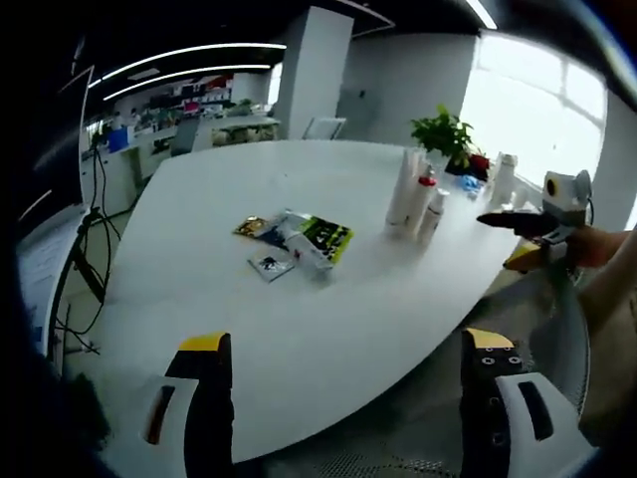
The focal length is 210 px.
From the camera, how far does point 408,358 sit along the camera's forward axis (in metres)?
0.221

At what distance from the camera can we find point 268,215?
0.421 metres

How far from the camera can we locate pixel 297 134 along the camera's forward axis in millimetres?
2543

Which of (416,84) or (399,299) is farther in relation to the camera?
(416,84)

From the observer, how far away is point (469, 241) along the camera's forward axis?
473mm

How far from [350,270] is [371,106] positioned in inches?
126.28

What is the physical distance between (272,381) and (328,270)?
0.168 meters

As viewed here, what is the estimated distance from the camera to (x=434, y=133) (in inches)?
36.25

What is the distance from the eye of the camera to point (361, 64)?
2.464m

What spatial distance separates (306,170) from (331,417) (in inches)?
26.56

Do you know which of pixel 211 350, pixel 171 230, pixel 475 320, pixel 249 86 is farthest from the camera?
pixel 249 86

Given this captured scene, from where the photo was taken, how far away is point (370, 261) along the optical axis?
0.357 m

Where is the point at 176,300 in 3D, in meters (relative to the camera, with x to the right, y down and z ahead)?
(-0.230, 0.078, 0.222)

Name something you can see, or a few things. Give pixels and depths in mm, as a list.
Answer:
- gold sachet [251, 227]: 378 mm
- small sachet [269, 264]: 311 mm
- red collar [427, 182]: 365 mm
- green sachet [326, 237]: 385 mm
- small white bottle [435, 215]: 368 mm
- white table [249, 330]: 221 mm

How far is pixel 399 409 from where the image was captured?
0.547ft

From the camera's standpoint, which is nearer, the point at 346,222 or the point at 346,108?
the point at 346,222

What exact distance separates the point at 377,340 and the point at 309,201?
0.358 meters

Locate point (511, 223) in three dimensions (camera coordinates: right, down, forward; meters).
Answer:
(0.282, -0.035, 0.262)
